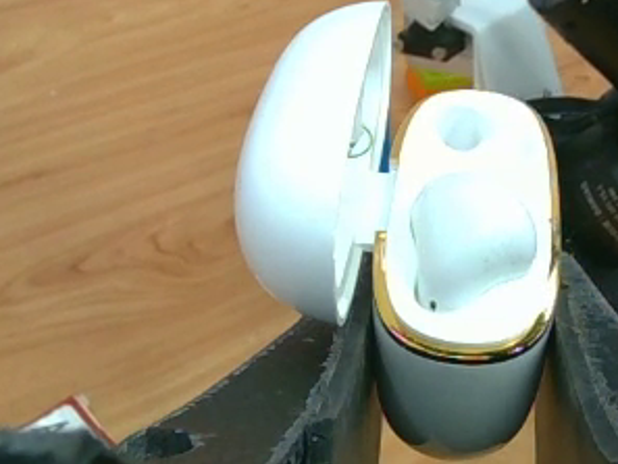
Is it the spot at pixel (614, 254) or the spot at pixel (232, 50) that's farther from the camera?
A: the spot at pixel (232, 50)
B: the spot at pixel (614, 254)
A
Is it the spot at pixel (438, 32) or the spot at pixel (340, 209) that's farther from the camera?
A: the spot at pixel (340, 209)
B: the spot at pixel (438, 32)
B
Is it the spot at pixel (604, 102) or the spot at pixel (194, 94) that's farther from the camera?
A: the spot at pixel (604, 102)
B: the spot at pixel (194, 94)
B
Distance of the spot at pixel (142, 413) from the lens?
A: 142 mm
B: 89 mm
B
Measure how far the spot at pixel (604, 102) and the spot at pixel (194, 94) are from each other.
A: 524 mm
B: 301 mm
B
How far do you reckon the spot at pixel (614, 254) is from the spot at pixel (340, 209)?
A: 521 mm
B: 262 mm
B
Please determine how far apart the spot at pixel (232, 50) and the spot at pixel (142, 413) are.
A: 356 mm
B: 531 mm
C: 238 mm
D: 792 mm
B
